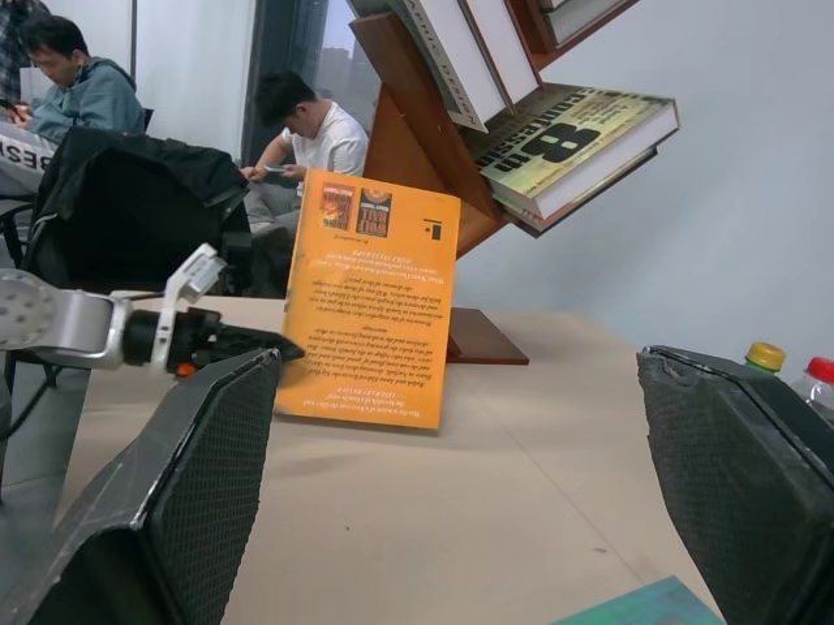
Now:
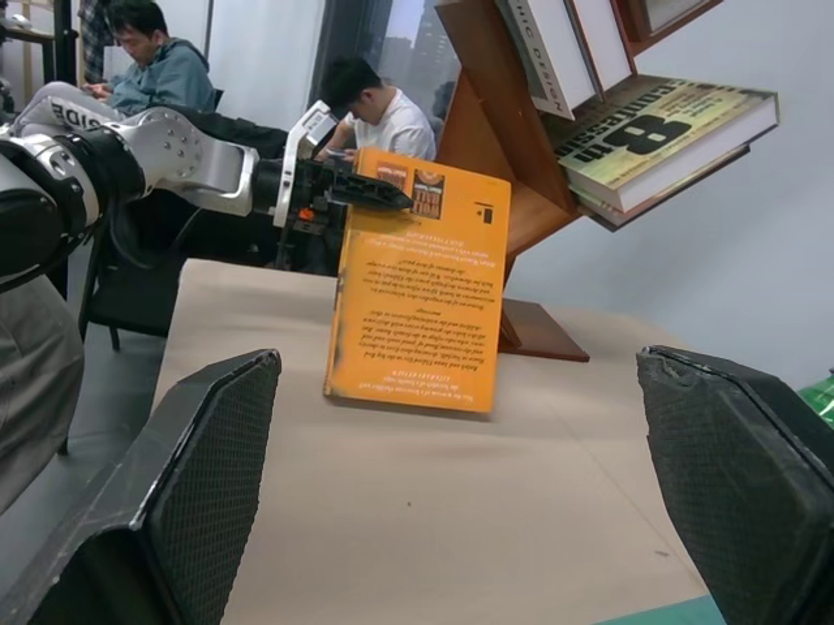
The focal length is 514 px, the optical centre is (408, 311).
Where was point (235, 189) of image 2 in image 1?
moved
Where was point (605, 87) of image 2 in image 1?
[514, 100]
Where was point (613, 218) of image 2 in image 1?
[535, 224]
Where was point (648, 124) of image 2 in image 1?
[562, 132]
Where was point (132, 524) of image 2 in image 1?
on the gripper
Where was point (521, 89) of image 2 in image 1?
[438, 104]
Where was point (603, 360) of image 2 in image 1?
[545, 362]
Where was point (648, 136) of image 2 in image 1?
[561, 144]
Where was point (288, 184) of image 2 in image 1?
moved
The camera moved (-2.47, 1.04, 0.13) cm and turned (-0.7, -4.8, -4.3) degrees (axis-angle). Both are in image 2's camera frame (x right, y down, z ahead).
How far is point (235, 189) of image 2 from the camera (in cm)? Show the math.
Same point in image 1: it moved, so can't triangulate
Depth by eye ≈ 46.2 cm
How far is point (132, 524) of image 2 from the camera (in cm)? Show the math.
Same point in image 1: it moves with the camera, so can't triangulate
Depth by eye ≈ 5.5 cm
